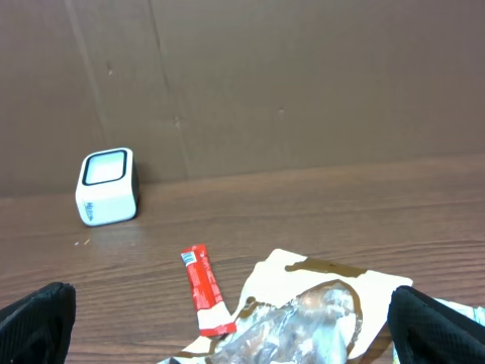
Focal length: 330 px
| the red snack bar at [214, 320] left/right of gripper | left |
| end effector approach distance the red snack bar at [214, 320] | 15.4 cm |
